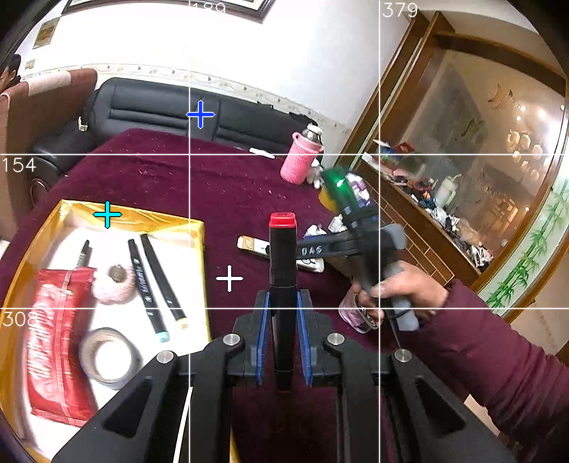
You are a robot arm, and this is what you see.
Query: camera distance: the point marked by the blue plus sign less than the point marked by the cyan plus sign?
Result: No.
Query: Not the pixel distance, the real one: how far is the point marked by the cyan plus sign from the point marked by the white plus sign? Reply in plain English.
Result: About 19.9 cm.
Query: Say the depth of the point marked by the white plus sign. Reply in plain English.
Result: 28.9 cm or so.
